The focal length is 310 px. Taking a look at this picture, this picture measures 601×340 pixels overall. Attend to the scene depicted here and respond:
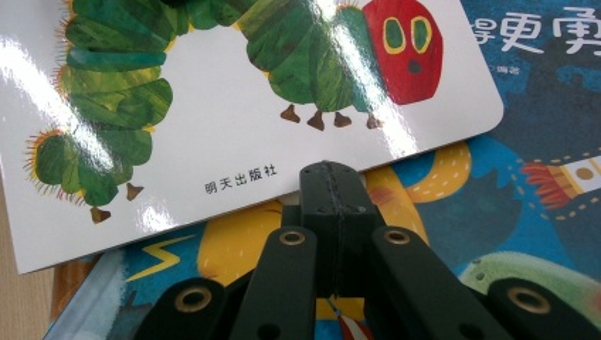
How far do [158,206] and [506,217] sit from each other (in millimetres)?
112

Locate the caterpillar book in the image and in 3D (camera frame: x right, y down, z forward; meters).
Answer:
(234, 128), at (-0.021, -0.013, 0.097)

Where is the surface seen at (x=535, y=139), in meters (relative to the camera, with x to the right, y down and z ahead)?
(0.088, -0.011, 0.114)

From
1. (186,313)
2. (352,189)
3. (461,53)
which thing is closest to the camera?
(186,313)

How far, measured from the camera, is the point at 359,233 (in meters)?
0.07

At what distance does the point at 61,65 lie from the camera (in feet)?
0.32

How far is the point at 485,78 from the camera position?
99mm

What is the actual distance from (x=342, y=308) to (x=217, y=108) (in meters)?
0.07

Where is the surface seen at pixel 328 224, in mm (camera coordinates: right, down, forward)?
(6, 12, 70)

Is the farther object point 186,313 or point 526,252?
point 526,252

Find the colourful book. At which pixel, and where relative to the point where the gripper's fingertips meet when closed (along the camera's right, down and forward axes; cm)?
[496, 213], offset (5.7, 0.8, -1.0)

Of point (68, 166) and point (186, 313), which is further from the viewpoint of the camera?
point (68, 166)

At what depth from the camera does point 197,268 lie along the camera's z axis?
4.32 inches

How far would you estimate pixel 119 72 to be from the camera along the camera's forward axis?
0.323 ft

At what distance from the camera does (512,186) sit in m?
0.11

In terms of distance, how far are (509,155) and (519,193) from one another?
0.052 ft

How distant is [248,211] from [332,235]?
5.4cm

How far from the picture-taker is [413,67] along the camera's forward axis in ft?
0.34

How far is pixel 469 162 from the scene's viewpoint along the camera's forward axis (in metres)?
0.11
